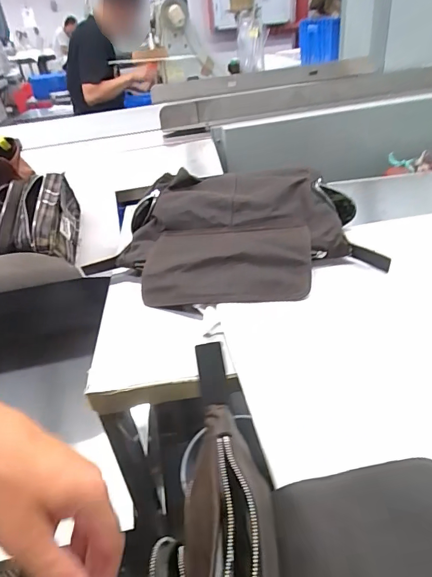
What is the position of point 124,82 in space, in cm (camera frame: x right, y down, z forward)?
(-48.5, -108.9, 212.0)

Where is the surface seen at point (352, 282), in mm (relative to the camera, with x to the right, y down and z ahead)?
(183, -9, 536)

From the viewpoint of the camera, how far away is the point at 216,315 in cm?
49.8

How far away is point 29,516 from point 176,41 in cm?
210.8

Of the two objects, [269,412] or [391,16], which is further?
[391,16]

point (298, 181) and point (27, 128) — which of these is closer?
point (298, 181)

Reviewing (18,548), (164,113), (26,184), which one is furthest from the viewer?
(164,113)

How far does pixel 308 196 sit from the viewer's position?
0.592 m

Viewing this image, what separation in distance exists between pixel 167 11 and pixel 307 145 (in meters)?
1.273

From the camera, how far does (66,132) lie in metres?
1.368

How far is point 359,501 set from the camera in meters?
0.270

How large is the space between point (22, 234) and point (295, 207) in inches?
19.36

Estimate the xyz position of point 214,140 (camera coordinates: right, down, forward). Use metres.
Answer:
(-0.003, -0.387, 1.045)

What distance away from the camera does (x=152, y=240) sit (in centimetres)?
60.7

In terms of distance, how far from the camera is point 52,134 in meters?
1.372

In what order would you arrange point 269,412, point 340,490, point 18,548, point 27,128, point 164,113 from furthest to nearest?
1. point 27,128
2. point 164,113
3. point 269,412
4. point 340,490
5. point 18,548

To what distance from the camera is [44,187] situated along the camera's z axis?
0.778 meters

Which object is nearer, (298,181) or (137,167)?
(298,181)

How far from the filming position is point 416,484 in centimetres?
26.1

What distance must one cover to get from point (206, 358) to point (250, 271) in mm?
144

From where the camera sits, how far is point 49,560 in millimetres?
241

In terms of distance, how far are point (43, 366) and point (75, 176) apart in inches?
19.80

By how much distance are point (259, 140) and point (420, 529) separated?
985 mm
